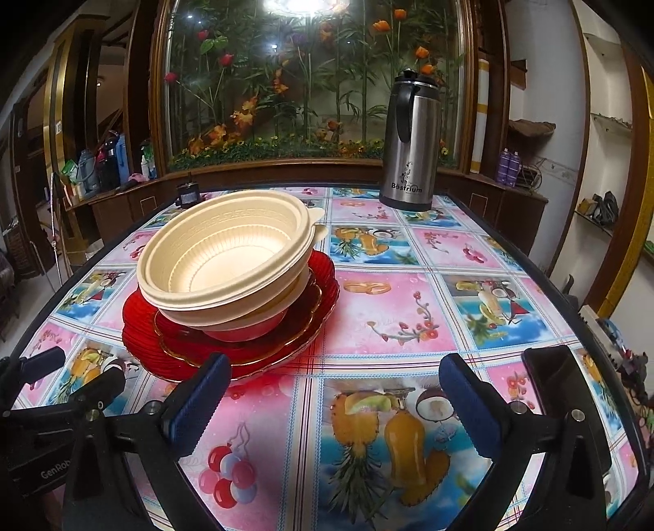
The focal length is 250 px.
If you measured from the camera, how much farther would point x=148, y=210 be than point x=413, y=149 (centimeters)? No need to be exact. Say it as you would aloud.

Seventy-six centimetres

How far back from the lens is point x=153, y=161 (centimeters)? No need to be exact. Say it as you would aloud.

One hundred eleven centimetres

Which has more distance from the camera: point x=494, y=318 or point x=314, y=467?

Point x=494, y=318

How far back from the lens is point x=332, y=344 (centimeters)? No need to be exact. Say it as you would aloud.

Twenty-two centimetres

If you stretched a string from point x=153, y=161 straight to point x=314, y=467, how long would it be (centimeters)? No need to be exact. Say it as you would aloud.

One hundred seventy centimetres

distance camera point x=321, y=118
Report lengths in centimeters. No need to be exact. Say it as you would aloud.

One hundred fifteen centimetres

Point x=148, y=210 and point x=332, y=344: distance (centimeters)? No need to be exact. Say it as you would aloud.

One hundred fifty-nine centimetres

